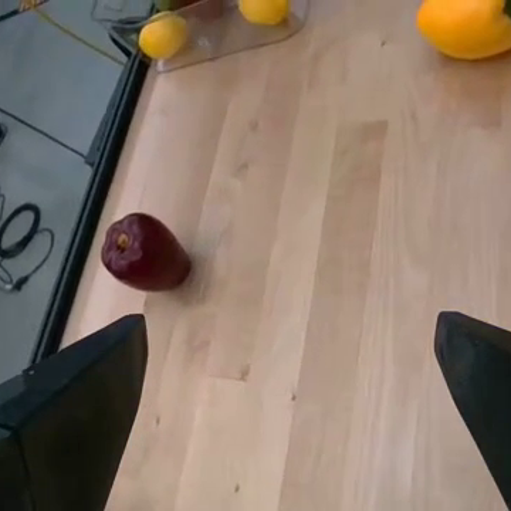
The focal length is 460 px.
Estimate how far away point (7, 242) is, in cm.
223.5
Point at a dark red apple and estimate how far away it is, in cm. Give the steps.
Location: (144, 254)
Edge pixels: (113, 224), (175, 286)
Size in pixels = √((175 − 113)² + (286 − 224)²) = 88 px
Actual size ≈ 8.3 cm
Distance from the camera = focal length × actual size ÷ size in pixels = 460 × 8.3 ÷ 88 = 43.4 cm
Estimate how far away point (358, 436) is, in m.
0.33
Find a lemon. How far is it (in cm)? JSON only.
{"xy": [165, 30], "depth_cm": 57.8}
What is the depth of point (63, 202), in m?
2.12
